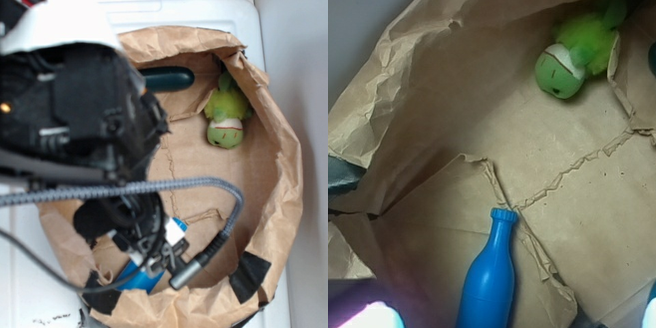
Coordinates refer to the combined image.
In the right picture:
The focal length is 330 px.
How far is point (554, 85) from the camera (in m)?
0.214
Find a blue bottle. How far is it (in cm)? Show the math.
Position in the image: (486, 306)
Edges: (462, 295), (512, 305)
Size in the image = √((512 − 462)² + (305 − 295)²) = 51 px
Physical size ≈ 3.3 cm
Depth = focal length × physical size ÷ size in the image = 330 × 3.3 ÷ 51 = 21.4 cm
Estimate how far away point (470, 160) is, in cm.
22.8
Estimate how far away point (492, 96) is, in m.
0.240
